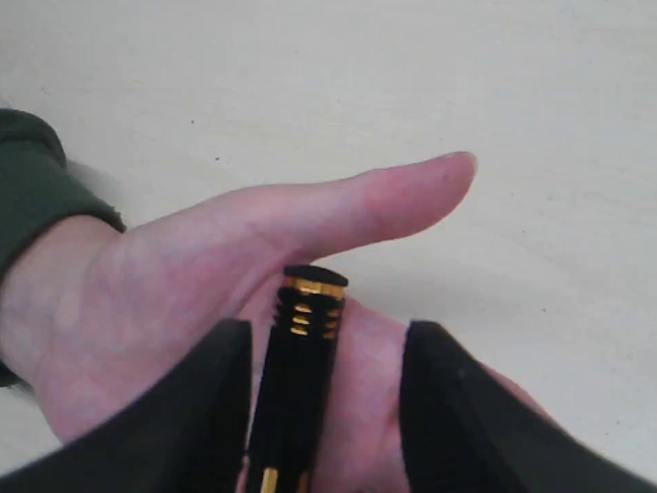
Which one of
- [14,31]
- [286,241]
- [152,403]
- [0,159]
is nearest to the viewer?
[152,403]

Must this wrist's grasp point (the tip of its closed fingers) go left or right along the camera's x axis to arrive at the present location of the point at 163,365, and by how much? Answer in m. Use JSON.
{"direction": "left", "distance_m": 0.040}

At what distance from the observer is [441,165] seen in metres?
0.147

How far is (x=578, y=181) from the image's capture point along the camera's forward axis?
25.2cm

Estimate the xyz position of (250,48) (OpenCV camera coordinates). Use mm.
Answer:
(-41, -104, 318)

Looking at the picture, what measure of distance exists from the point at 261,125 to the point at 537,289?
14.5 centimetres

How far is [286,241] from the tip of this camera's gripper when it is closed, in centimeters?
3.5

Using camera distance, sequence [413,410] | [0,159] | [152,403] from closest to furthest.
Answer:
[152,403], [413,410], [0,159]

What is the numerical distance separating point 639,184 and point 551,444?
203 millimetres

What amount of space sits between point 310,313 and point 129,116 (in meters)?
0.221

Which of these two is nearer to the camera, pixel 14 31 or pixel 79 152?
pixel 79 152

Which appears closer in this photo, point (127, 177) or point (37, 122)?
point (37, 122)

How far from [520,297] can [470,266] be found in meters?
0.022

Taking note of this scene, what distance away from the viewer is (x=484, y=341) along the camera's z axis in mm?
226

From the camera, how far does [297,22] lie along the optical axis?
0.323 m

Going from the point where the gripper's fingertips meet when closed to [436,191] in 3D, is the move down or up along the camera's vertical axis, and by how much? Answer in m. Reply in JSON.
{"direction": "up", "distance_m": 0.036}

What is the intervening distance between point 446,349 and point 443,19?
0.248 m

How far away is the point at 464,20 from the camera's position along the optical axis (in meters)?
0.306

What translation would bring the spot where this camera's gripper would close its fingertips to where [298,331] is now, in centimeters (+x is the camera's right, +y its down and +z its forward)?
(-0.5, -0.6, 0.4)

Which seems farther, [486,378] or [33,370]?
[33,370]

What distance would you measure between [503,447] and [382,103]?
0.764 feet

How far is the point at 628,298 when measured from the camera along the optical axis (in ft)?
0.740

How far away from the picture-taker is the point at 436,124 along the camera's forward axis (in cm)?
27.7

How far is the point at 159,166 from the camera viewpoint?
11.31 inches

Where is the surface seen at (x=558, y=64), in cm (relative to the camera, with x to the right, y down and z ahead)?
(10.6, -8.4, 28.3)

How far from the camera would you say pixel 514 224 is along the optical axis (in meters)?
0.247

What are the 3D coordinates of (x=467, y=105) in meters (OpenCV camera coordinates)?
(0.064, -0.065, 0.280)
